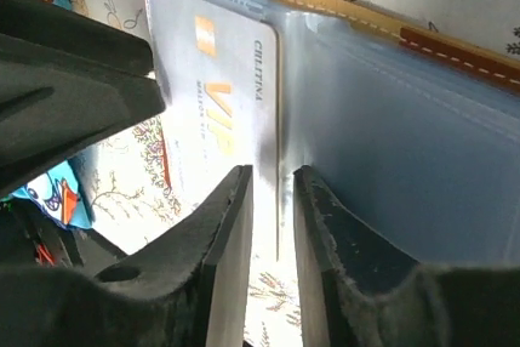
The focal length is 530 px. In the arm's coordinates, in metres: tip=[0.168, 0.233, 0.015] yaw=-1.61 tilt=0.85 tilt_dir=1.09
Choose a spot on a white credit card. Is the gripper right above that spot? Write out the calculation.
White credit card: pixel (215, 46)
Spot straight below the gripper: (282, 171)
Error right in the picture ≈ -0.027 m
Error up in the picture ≈ 0.030 m
Picture right, in the arm's axes = (cos(yaw), sin(yaw)) = (cos(-1.61), sin(-1.61)) = (-0.039, -0.999)
Picture up, in the arm's axes = (-sin(yaw), cos(yaw)) = (0.999, -0.039)
Move = error right × picture right + error up × picture up = -0.027 × (-0.039, -0.999) + 0.030 × (0.999, -0.039) = (0.031, 0.026) m
New position = tip + move = (0.168, 0.233) + (0.031, 0.026) = (0.199, 0.259) m
Length of the move = √(0.031² + 0.026²) = 0.040 m
Lined up (within 0.02 m)? 0.040 ≥ 0.02, so no
